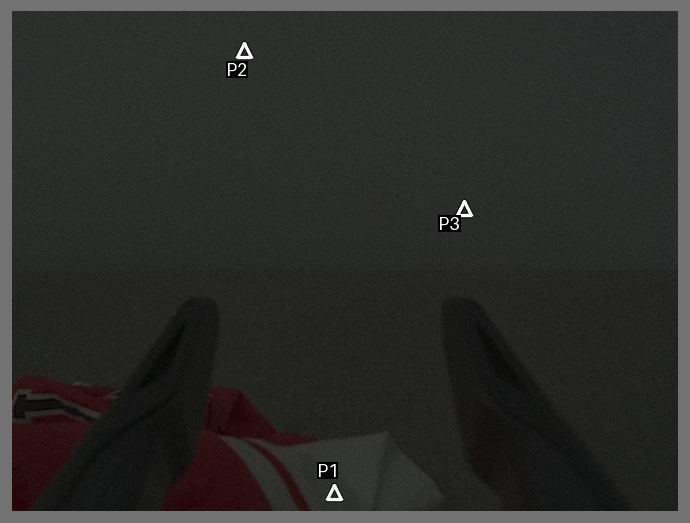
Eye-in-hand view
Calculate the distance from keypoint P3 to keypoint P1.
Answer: 44.1cm
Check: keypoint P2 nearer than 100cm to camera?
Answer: Yes
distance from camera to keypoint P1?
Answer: 18.8cm
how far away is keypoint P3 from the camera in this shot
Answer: 59.0cm
